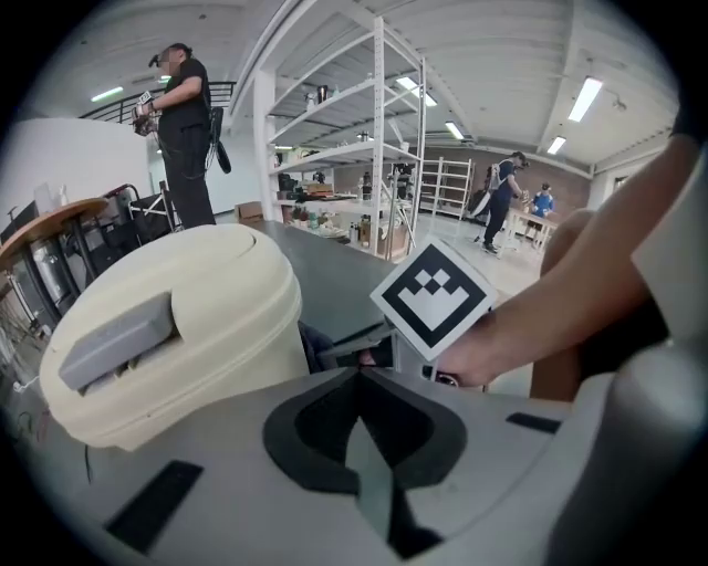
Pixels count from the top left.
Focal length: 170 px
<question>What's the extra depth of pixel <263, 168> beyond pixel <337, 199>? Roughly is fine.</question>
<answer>0.3 metres</answer>
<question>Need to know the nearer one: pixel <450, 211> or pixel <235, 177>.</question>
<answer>pixel <235, 177></answer>
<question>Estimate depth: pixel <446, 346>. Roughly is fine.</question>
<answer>0.1 metres</answer>
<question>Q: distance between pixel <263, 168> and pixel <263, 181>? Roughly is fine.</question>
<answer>0.2 metres</answer>
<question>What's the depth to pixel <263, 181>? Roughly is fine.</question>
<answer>2.0 metres</answer>
